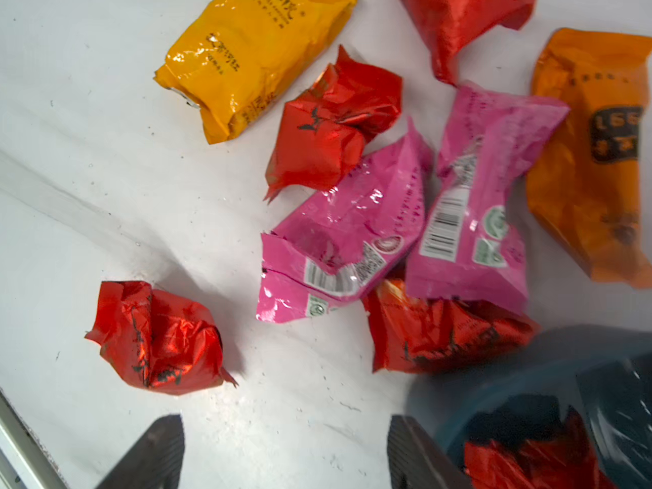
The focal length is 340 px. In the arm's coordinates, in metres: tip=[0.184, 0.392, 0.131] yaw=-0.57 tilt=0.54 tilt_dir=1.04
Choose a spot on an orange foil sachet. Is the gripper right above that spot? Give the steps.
Orange foil sachet: at (591, 148)
Where the gripper would land: (295, 346)
Offset right in the picture ≈ 0.151 m
Offset up in the picture ≈ 0.102 m
Picture right, in the arm's axes = (cos(yaw), sin(yaw)) = (cos(-0.57), sin(-0.57)) = (0.842, -0.540)
Picture up, in the arm's axes = (-sin(yaw), cos(yaw)) = (0.540, 0.842)
Move = offset right × picture right + offset up × picture up = 0.151 × (0.842, -0.540) + 0.102 × (0.540, 0.842) = (0.182, 0.004) m
Target = tip + move = (0.184, 0.392) + (0.182, 0.004) = (0.366, 0.396) m
Length of the move = √(0.182² + 0.004²) = 0.182 m
Lined up (within 0.02 m)? 0.182 ≥ 0.02, so no
